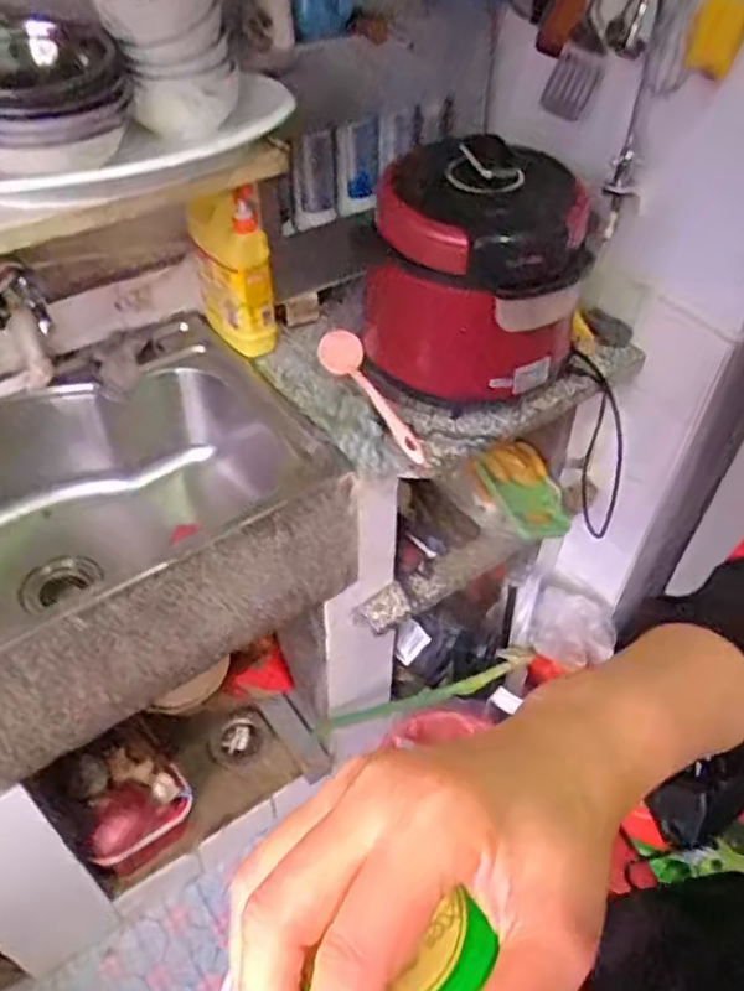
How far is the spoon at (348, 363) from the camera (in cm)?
100.7
